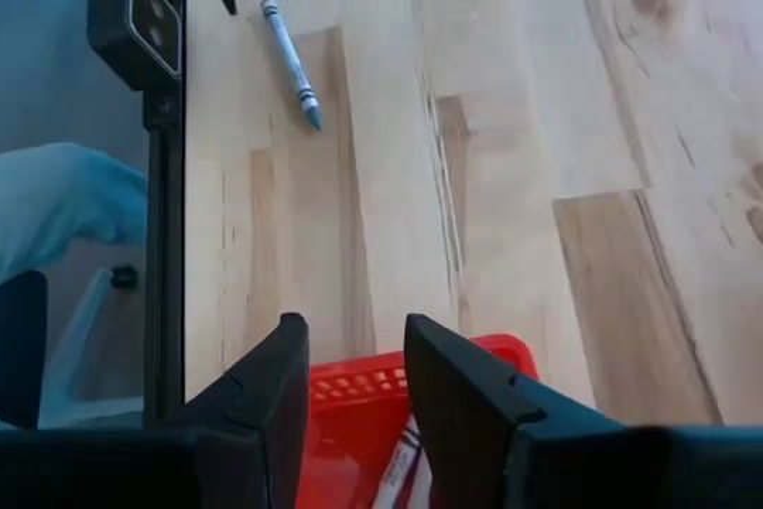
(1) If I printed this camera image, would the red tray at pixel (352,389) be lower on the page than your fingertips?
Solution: Yes
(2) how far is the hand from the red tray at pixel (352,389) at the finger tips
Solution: Roughly 8.2 cm
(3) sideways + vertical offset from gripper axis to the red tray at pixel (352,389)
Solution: Right 0.2 cm, down 5.9 cm
